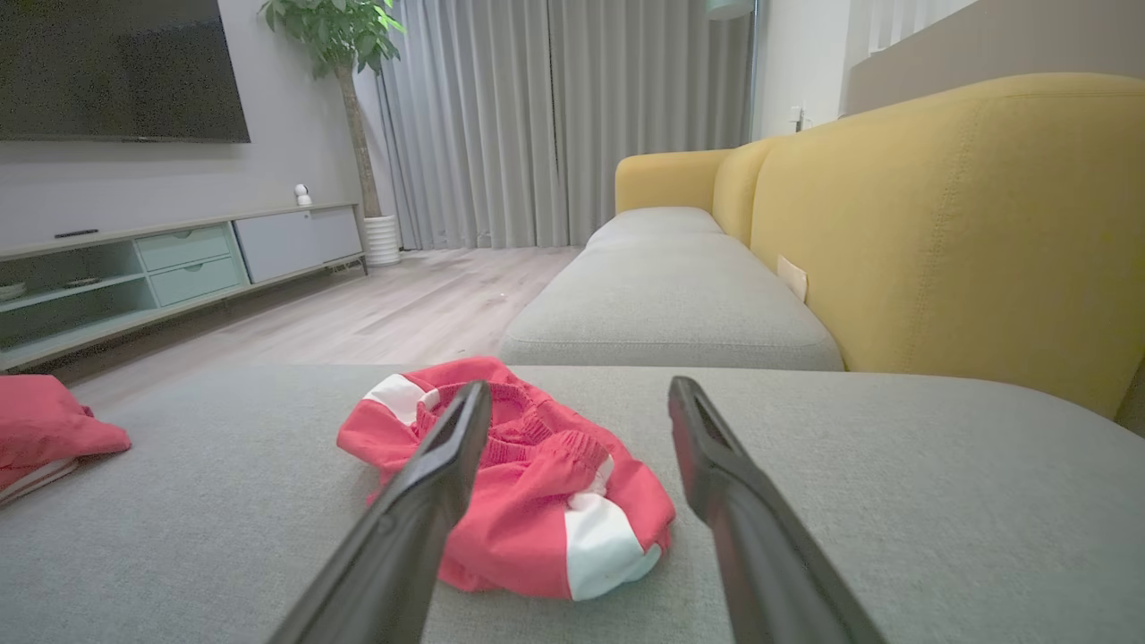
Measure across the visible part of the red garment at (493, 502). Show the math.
True size: about 13.4 cm
Edge pixels: (444, 580), (558, 403)
Size in pixels = sqrt((558 - 444)^2 + (580 - 403)^2) = 211 px
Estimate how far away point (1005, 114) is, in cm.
45.4
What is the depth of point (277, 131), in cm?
276.1
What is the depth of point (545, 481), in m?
0.220
